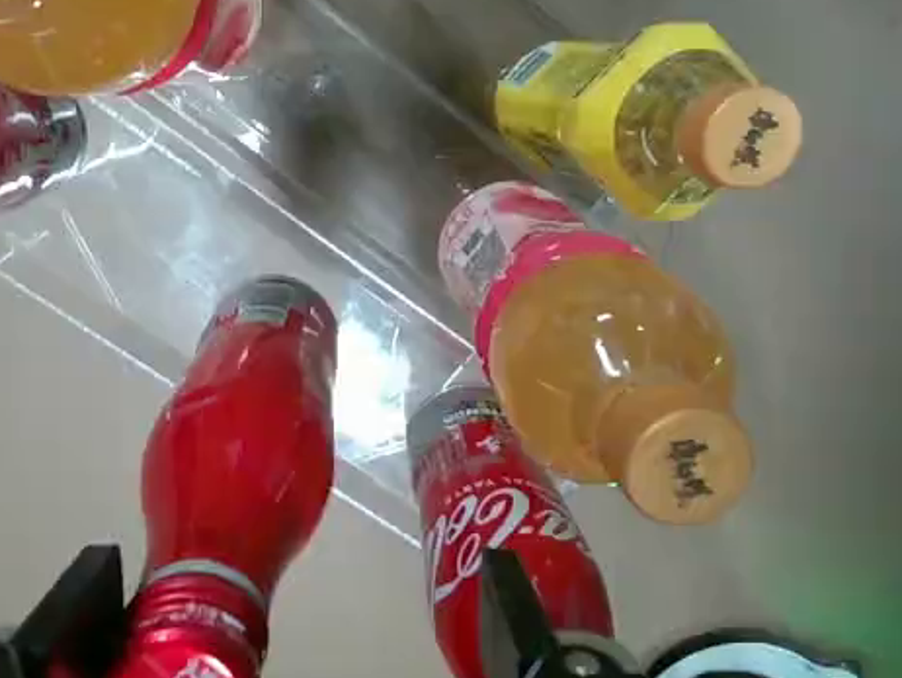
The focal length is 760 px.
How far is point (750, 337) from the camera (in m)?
0.468
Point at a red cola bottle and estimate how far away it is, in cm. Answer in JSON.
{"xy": [239, 446], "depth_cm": 17.8}
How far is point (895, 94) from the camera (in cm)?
42.0
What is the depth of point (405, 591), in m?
0.530
